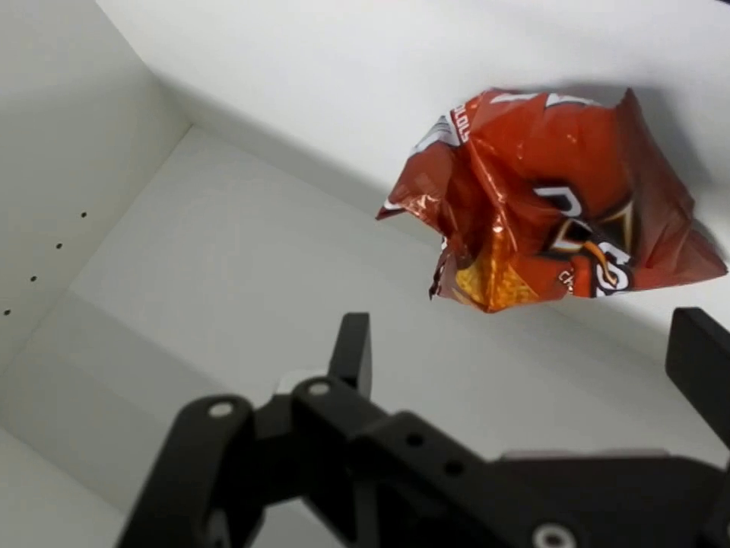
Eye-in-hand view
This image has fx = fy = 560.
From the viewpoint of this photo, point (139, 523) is 3.4 inches away.
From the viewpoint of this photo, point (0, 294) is 18.0 inches away.
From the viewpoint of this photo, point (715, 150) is 7.4 inches away.
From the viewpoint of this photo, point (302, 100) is 14.2 inches away.
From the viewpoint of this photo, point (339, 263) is 18.9 inches away.
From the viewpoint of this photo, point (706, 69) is 6.3 inches away.
